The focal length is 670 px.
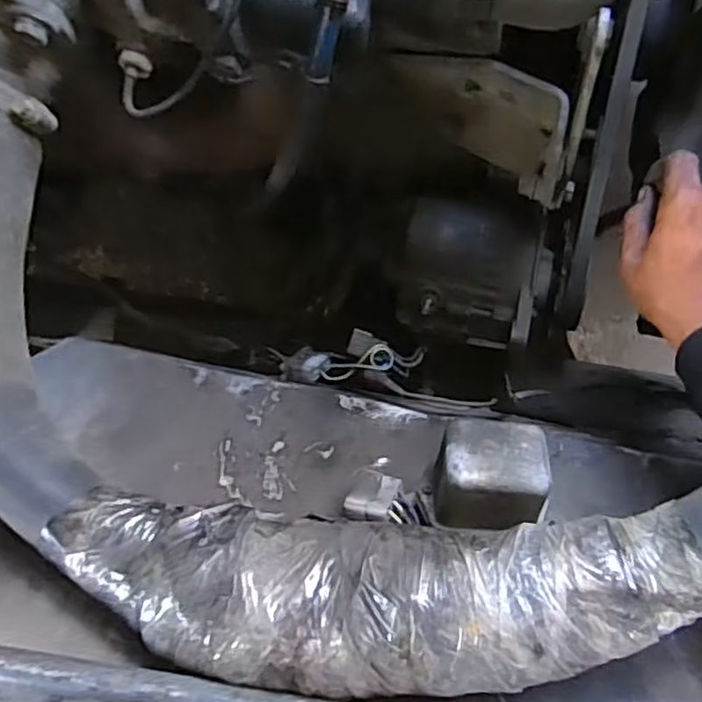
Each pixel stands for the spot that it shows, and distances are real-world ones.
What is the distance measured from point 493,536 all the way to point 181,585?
6.08 inches

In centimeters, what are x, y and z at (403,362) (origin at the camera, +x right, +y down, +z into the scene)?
(4.7, 1.2, 54.2)

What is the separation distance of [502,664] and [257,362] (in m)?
0.34

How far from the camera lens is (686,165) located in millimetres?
413

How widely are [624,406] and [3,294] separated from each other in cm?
48.1

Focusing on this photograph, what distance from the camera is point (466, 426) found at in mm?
399

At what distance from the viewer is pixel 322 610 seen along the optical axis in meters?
0.32

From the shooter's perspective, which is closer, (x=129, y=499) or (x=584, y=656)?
(x=584, y=656)

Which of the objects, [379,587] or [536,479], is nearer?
[379,587]

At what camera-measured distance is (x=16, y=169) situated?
16.12 inches

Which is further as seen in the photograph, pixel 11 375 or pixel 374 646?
pixel 11 375

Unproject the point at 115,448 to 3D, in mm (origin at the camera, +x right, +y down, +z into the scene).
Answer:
(-149, 68, 477)

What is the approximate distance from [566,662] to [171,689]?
18.9cm

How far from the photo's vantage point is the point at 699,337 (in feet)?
1.29

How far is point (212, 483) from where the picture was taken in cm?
45.9

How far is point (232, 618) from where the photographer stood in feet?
1.06

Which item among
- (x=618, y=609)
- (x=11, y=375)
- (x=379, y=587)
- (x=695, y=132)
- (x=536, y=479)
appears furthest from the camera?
(x=695, y=132)

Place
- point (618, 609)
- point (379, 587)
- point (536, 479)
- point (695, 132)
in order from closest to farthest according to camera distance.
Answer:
1. point (618, 609)
2. point (379, 587)
3. point (536, 479)
4. point (695, 132)

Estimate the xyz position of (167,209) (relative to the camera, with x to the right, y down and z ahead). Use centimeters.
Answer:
(-32.3, -25.4, 136.9)

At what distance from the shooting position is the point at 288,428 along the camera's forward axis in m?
0.49

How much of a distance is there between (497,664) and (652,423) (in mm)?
355

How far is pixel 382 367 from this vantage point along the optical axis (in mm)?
523

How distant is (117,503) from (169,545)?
44mm
